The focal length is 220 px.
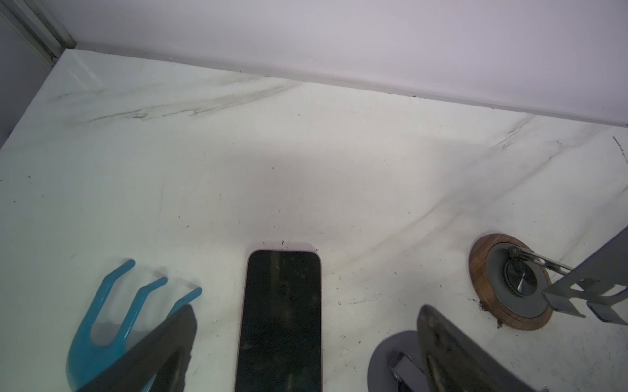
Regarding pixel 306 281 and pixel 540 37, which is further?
pixel 540 37

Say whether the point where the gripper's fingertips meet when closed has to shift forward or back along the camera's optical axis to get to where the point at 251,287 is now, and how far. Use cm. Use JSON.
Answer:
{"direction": "forward", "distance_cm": 10.6}

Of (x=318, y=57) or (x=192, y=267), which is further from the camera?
(x=318, y=57)

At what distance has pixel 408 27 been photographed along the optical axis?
0.285 meters

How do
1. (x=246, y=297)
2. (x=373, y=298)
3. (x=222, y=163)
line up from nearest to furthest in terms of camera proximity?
(x=246, y=297) → (x=373, y=298) → (x=222, y=163)

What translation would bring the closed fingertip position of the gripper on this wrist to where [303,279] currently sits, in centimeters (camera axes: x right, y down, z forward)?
(-0.6, 2.7, 11.4)

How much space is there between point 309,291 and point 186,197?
6.14 inches

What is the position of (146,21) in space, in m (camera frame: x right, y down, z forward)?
(-0.215, -0.213, 0.291)

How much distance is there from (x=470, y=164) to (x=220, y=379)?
0.366 meters

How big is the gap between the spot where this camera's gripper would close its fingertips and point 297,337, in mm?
119

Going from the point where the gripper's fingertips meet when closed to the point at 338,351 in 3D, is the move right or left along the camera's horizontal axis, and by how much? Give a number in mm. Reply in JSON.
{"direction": "right", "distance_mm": 26}

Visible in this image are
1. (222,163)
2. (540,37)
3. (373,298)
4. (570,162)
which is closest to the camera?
(373,298)

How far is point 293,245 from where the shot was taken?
0.230 m

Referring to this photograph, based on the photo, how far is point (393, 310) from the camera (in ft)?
0.717

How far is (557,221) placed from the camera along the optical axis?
28.5cm

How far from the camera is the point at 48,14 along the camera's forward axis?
11.14 inches

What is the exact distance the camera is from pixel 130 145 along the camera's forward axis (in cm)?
24.7

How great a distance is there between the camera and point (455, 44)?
0.303 meters

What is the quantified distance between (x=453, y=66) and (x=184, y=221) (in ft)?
1.357

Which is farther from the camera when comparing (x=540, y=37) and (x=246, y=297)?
(x=540, y=37)

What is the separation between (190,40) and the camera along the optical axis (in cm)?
31.0

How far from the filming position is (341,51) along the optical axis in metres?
0.318

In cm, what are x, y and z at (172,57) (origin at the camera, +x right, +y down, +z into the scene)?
(-19.9, -18.6, 32.2)

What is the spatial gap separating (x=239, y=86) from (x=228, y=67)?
0.053 metres

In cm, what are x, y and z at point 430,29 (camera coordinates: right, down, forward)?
(15.9, -19.9, 28.6)

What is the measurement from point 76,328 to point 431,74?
1.639ft

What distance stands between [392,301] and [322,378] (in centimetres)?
9.2
